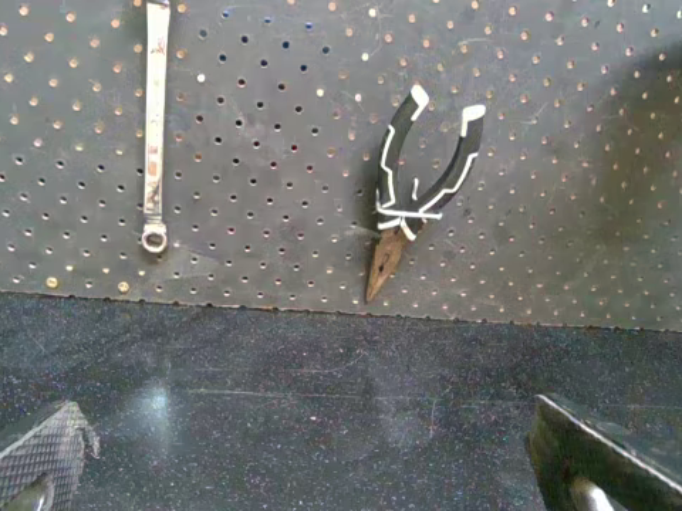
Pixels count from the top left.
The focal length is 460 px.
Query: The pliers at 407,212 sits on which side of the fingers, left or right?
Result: Right.
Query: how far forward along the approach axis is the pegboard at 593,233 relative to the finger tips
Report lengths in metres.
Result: Approx. 0.280m.
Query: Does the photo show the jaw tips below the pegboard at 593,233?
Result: Yes.
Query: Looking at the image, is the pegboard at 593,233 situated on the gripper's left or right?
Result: Right.
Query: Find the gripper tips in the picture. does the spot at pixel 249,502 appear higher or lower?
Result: Lower.
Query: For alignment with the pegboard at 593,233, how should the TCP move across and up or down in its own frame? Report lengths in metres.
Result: Right by 0.221m / down by 0.073m.
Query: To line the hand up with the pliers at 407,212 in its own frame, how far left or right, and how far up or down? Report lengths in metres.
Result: Right by 0.060m / down by 0.035m.
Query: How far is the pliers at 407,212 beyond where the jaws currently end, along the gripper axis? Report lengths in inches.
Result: Approx. 8.6in.
